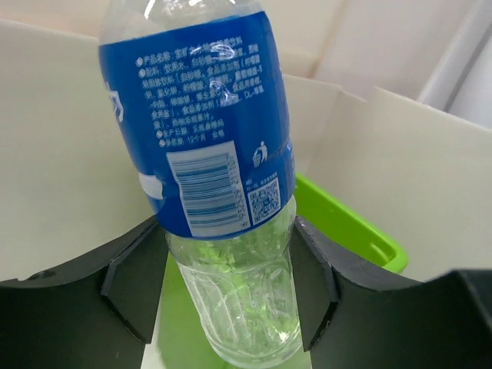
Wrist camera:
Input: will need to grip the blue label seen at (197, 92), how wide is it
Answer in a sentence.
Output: The span of the blue label seen at (197, 92) from edge to edge is 5.8cm.
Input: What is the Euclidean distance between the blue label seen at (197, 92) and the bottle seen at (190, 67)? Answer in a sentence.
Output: The actual distance between the blue label seen at (197, 92) and the bottle seen at (190, 67) is close to 0.7cm.
